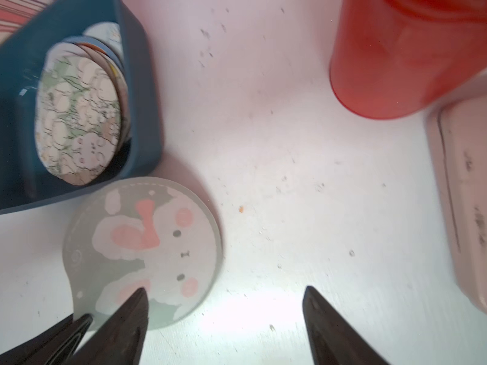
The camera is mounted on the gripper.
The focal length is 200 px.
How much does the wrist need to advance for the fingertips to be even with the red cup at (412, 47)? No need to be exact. About 6 cm
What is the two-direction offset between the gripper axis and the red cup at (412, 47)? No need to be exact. Right by 9 cm, up by 10 cm
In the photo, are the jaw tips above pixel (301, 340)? Yes
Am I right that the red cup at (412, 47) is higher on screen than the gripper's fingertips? Yes
